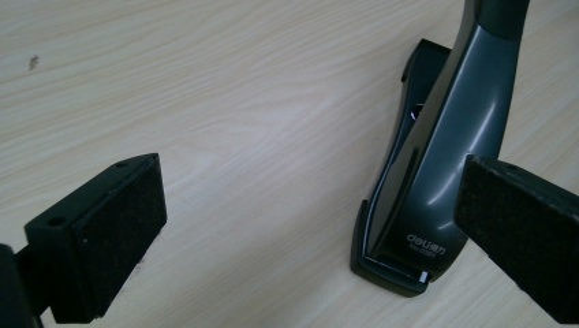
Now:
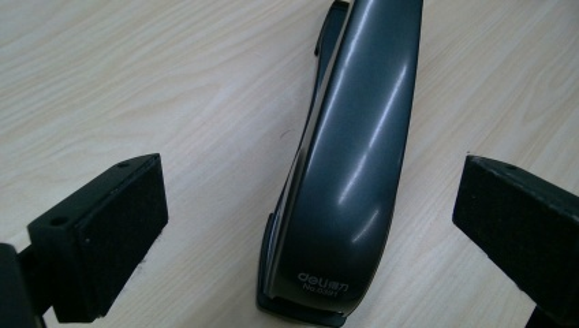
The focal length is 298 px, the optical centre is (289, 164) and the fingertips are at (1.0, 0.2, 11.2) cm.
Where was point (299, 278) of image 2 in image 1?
[408, 238]
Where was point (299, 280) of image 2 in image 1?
[407, 240]
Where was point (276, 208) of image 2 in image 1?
[372, 195]
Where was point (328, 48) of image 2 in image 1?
[417, 76]
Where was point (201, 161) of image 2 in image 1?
[309, 151]
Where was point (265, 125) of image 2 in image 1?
[360, 130]
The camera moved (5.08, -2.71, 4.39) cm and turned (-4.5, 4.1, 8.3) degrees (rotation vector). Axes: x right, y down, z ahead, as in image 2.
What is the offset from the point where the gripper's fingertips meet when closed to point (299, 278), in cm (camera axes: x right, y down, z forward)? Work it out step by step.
In image 1: (408, 238)
Lens distortion: small
Without the rotation = (408, 238) rotated by (4.5, -4.1, -8.3) degrees = (390, 196)
Parallax in x = 390 - 299 = 91 px
Pixels from centre = 390 - 289 = 101 px
Depth = (focal length * move right - pixels from centre * move ahead) / parallax = (298 * 5.08 - 101 * 4.39) / 91 = (1513.84 - 443.39) / 91 = 1070.45 / 91 = 11.8 cm
Right of the camera = (x - centre x) * depth / focal length = (299 - 289) * 11.8 / 298 = 0.4 cm
Down from the camera = (y - centre y) * depth / focal length = (278 - 164) * 11.8 / 298 = 4.5 cm
From the fingertips = (right, down, depth) - fingertips = (0.4, 4.5, 11.8) - (1.0, 0.2, 11.2) = (-0.6, 4.3, 0.6) cm
Between the fingers? no
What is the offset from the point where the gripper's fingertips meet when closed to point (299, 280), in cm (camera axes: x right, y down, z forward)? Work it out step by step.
In image 1: (407, 240)
Lens distortion: small
Without the rotation = (407, 240) rotated by (4.5, -4.1, -8.3) degrees = (389, 198)
Parallax in x = 389 - 299 = 90 px
Pixels from centre = 389 - 289 = 100 px
Depth = (focal length * move right - pixels from centre * move ahead) / parallax = (298 * 5.08 - 100 * 4.39) / 90 = (1513.84 - 439) / 90 = 1074.84 / 90 = 11.9 cm
Right of the camera = (x - centre x) * depth / focal length = (299 - 289) * 11.9 / 298 = 0.4 cm
Down from the camera = (y - centre y) * depth / focal length = (280 - 164) * 11.9 / 298 = 4.6 cm
From the fingertips = (right, down, depth) - fingertips = (0.4, 4.6, 11.9) - (1.0, 0.2, 11.2) = (-0.6, 4.4, 0.7) cm
Between the fingers? no
